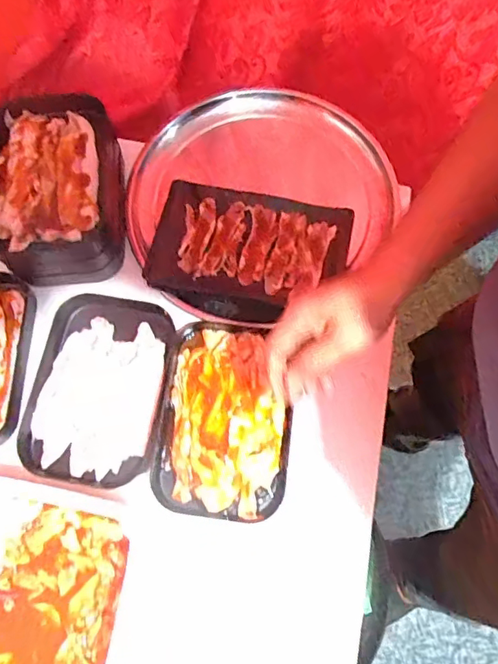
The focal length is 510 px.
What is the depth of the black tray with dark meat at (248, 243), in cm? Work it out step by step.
Endpoints: (155, 233), (346, 268)
Actual span ≈ 24.8 cm
Span in the image = √((346 - 155)² + (268 - 233)²) = 194 px
Distance = focal length · actual span / span in the image = 510 · 24.8 / 194 = 65.2 cm
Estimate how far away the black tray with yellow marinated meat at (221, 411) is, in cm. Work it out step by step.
Endpoints: (221, 324), (221, 518)
Actual span ≈ 22.9 cm
Span in the image = 518 - 324 = 194 px
Distance = focal length · actual span / span in the image = 510 · 22.9 / 194 = 60.2 cm
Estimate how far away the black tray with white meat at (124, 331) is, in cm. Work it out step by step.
Endpoints: (112, 296), (74, 483)
Actual span ≈ 23.1 cm
Span in the image = √((112 - 74)² + (483 - 296)²) = 191 px
Distance = focal length · actual span / span in the image = 510 · 23.1 / 191 = 61.7 cm
